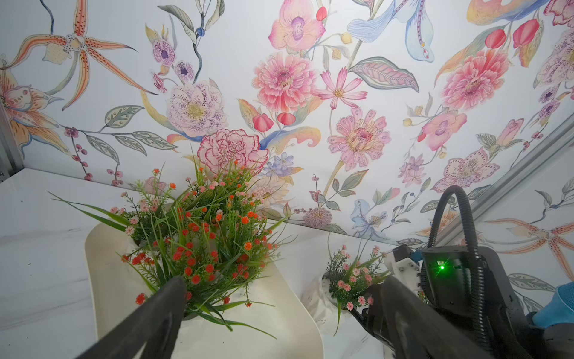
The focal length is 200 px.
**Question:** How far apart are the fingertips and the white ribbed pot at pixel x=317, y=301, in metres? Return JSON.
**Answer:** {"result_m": 0.334}

